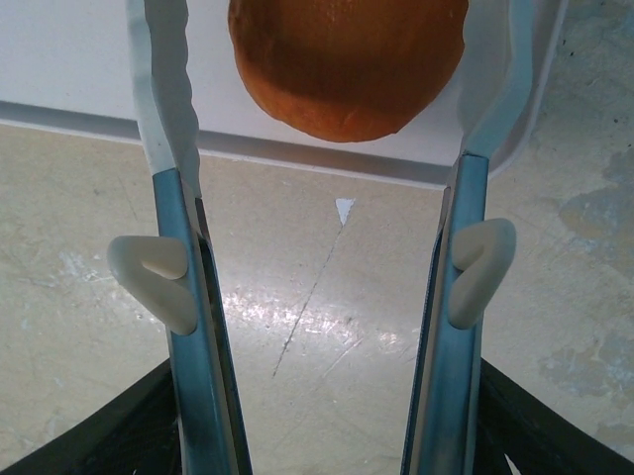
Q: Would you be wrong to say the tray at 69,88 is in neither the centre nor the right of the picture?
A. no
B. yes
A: A
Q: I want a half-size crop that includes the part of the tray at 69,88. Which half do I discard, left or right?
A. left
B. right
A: B
